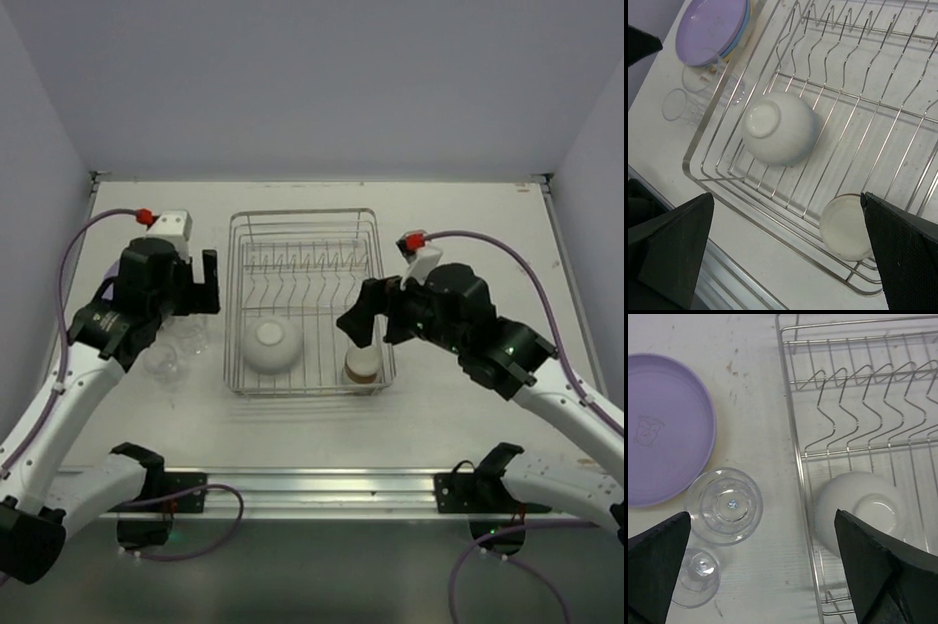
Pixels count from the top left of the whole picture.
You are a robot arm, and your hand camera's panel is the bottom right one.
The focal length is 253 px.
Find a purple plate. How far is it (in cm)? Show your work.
Position in the image: (640, 430)
Opposite edges: (642, 354), (642, 506)
Apparent size = 506 − 354 = 152 px
Real size ≈ 19.7 cm
Distance from the camera = focal length × real size / apparent size = 253 × 19.7 / 152 = 32.8 cm
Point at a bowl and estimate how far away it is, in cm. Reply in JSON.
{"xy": [860, 511], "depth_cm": 27.4}
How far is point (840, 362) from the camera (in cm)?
39.2
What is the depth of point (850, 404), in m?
0.385
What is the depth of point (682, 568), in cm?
33.7
